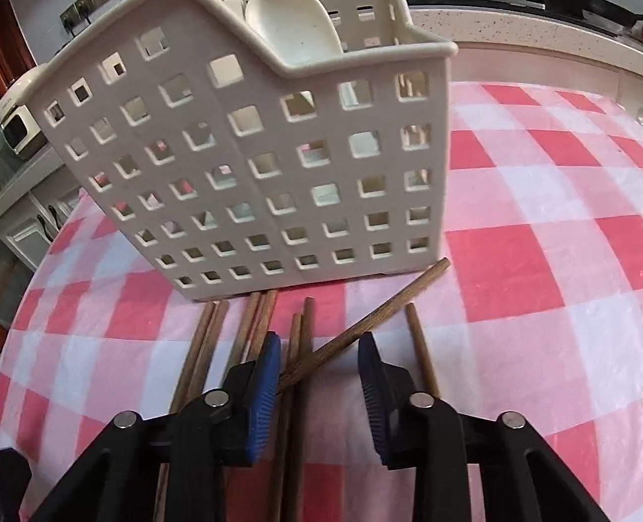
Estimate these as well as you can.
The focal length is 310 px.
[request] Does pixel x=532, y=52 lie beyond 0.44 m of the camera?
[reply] no
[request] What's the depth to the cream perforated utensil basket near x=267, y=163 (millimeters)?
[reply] 102 mm
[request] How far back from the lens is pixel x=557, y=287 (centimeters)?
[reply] 12.3 cm
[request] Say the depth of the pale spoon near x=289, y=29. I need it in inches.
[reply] 4.3 in
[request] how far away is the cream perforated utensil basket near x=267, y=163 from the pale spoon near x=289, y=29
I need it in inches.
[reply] 2.8 in
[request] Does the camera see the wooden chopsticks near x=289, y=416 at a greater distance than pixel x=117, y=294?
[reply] no
